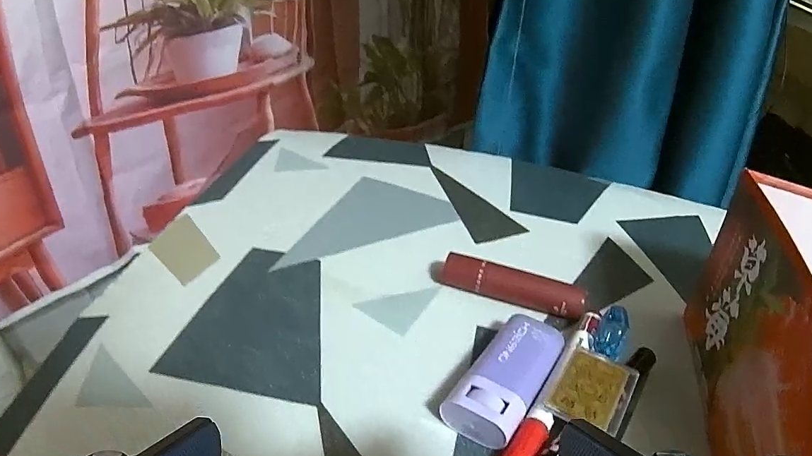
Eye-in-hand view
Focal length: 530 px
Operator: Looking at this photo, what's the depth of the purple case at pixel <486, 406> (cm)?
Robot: I'd estimate 26.1 centimeters.
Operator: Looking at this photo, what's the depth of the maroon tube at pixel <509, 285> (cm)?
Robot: I'd estimate 34.3 centimeters.
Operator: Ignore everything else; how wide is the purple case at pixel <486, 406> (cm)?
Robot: I'd put it at 3.7 centimeters.
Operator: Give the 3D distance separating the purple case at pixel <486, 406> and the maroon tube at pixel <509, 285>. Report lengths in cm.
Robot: Somewhere around 10.8 centimeters.
